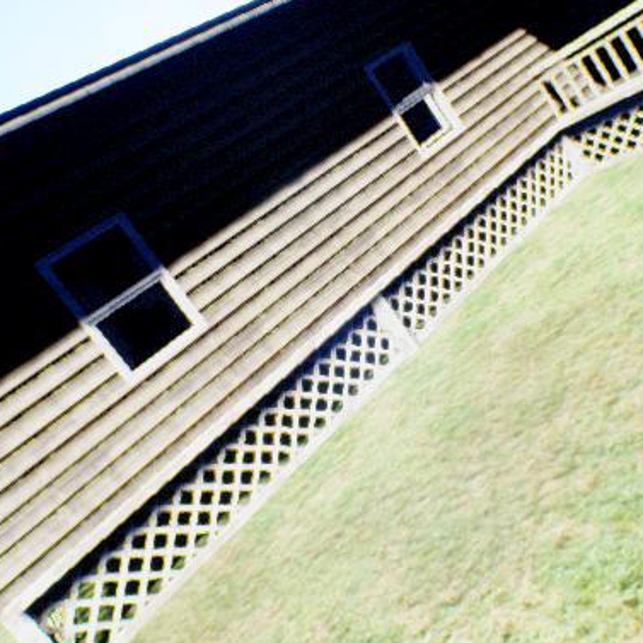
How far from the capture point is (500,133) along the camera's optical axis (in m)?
8.49

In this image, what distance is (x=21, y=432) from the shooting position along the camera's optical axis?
5438 millimetres

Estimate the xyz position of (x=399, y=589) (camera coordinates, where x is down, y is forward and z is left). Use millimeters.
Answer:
(1794, 3904, -536)

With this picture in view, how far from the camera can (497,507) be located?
3942mm

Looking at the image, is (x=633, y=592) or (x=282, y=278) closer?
(x=633, y=592)

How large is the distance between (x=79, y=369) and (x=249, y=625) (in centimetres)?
290

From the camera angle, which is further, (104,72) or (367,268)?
(367,268)

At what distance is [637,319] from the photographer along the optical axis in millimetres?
4724

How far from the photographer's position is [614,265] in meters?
5.83

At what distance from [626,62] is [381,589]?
426 inches

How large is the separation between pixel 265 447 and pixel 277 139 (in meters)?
3.80

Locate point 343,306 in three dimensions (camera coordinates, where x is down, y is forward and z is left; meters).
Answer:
(-0.23, 7.02, -0.29)

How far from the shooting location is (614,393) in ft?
13.5

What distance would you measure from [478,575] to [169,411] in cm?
365

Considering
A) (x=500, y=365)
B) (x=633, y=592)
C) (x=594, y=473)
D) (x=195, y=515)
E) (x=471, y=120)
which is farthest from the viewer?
(x=471, y=120)

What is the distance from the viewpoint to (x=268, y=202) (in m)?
6.70

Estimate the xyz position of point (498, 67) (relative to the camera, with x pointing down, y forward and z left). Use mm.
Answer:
(-4244, 8622, -2946)

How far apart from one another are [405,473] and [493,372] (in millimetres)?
1392

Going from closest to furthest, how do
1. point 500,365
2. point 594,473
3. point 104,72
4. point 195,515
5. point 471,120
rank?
point 594,473, point 104,72, point 500,365, point 195,515, point 471,120

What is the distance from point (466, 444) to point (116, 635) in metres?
3.94

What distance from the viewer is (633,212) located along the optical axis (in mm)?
6692

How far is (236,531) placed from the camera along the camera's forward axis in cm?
628

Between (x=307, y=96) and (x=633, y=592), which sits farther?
(x=307, y=96)
